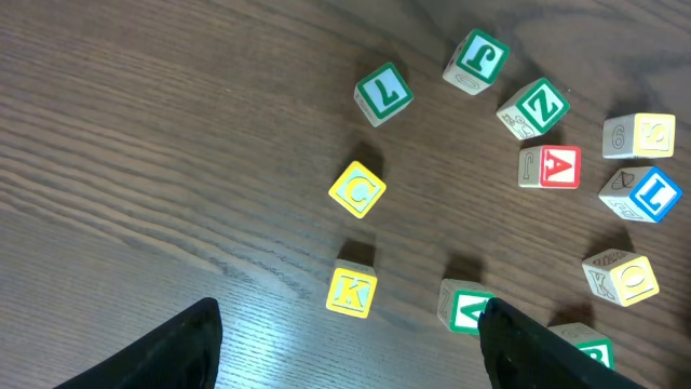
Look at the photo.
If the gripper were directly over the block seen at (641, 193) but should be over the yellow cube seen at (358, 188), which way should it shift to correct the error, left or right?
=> left
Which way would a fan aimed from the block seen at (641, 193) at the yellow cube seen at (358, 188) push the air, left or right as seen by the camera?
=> left
